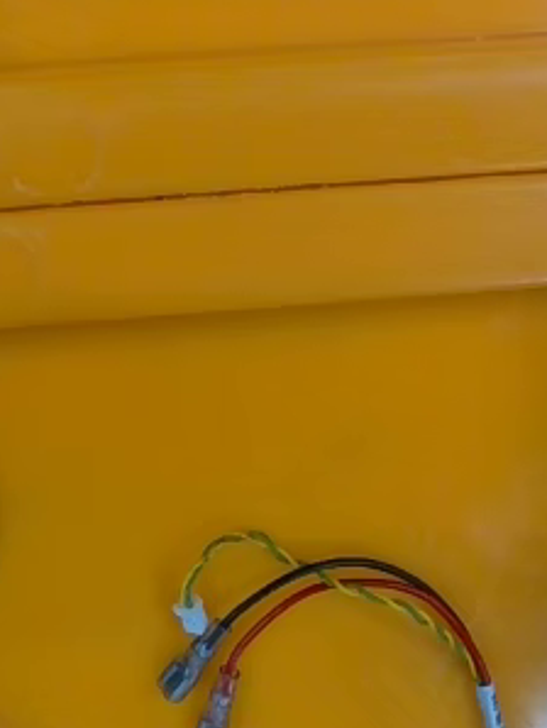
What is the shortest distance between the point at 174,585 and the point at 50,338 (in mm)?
61

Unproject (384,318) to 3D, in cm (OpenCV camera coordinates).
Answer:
(2.3, -0.9, 20.4)

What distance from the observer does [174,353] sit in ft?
0.65

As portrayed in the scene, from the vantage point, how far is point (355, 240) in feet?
0.44

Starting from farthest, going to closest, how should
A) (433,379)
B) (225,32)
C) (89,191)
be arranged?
1. (433,379)
2. (225,32)
3. (89,191)

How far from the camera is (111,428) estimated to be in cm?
20.1

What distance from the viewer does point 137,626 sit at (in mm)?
211

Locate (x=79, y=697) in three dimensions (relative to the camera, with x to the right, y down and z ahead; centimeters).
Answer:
(-4.5, 7.7, 21.4)

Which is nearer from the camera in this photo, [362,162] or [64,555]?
[362,162]

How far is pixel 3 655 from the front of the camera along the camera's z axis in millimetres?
209

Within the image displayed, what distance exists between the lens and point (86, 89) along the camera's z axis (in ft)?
0.41

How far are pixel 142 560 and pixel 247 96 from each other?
0.11 meters

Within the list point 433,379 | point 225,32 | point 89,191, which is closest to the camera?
point 89,191

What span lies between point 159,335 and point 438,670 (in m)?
0.10

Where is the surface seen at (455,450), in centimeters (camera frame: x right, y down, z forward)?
(4.0, 1.9, 21.2)

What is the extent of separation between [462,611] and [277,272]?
4.77 inches

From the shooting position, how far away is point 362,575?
21.5 cm

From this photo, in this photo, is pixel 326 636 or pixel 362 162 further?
pixel 326 636

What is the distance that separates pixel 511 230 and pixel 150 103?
5.1 centimetres

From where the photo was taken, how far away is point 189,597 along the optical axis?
8.16 inches

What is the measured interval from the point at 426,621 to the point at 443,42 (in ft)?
0.40

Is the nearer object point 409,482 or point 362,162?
point 362,162

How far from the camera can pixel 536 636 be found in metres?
0.23
